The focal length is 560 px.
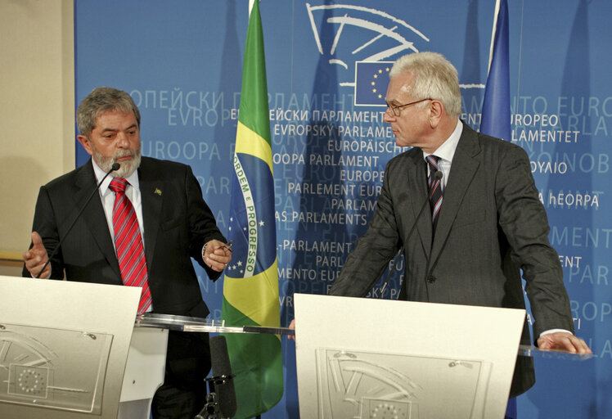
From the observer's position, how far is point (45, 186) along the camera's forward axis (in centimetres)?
247

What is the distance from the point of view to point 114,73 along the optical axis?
3955 millimetres

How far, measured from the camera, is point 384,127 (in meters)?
3.71

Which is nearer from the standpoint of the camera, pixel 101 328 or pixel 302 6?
pixel 101 328

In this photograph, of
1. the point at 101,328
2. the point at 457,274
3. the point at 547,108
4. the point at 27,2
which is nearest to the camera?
the point at 101,328

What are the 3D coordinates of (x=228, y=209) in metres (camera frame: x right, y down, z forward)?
(-0.54, 0.00, 3.90)

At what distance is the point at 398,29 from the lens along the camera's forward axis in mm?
3654

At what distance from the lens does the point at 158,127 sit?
3.93 m

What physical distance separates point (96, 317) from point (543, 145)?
2.94m

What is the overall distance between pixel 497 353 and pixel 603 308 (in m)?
2.61

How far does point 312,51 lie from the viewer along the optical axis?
3750 mm

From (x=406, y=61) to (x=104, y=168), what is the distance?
1.39 m

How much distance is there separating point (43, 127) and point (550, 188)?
3.56m

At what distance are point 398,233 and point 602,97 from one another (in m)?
1.91

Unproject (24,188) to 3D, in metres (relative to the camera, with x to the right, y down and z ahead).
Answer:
(-2.14, -0.16, 4.29)

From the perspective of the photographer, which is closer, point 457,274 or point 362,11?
point 457,274

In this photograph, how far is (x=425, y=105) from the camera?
2.30 metres

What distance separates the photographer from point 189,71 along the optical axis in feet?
12.8

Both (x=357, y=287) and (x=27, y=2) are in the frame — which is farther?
(x=27, y=2)

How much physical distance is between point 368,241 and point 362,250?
47 millimetres

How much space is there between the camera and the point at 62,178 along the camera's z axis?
252 cm

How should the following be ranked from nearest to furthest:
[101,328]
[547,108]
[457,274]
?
[101,328] → [457,274] → [547,108]

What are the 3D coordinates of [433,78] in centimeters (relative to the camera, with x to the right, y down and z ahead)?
(52, -53, 229)
